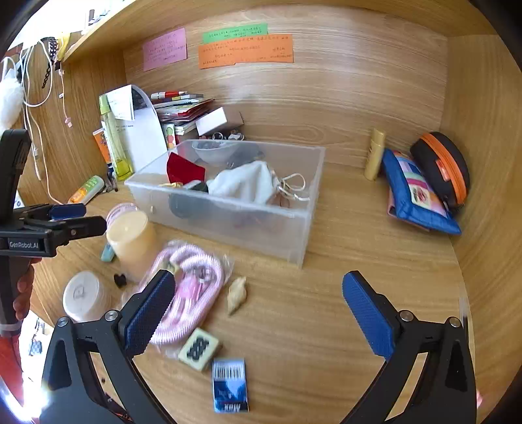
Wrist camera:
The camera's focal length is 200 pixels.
I'm about to grab the shell seen at 237,294. How wide is it?
2.0 centimetres

Need depth of the blue card pack seen at 230,386 from the camera.
[a] 5.9 centimetres
[b] 11.8 centimetres
[c] 1.5 centimetres
[d] 2.9 centimetres
b

Determine the distance from the blue card pack seen at 230,386 to the patterned tile seen at 199,349.
[a] 4.2 centimetres
[b] 2.1 centimetres
a

Out of the blue pouch seen at 414,196 and the yellow tube seen at 375,158, which is closer in?
[a] the blue pouch
[b] the yellow tube
a

